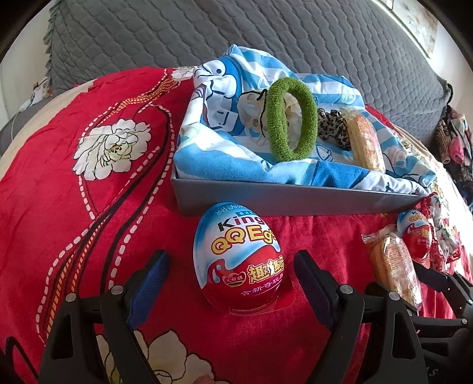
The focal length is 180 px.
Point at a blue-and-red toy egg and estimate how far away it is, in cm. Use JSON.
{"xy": [239, 260], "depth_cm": 8.2}
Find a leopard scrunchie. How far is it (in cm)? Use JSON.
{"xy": [333, 130], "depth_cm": 20.0}
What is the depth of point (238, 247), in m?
0.085
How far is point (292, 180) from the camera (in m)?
0.114
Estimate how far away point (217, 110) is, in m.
0.200
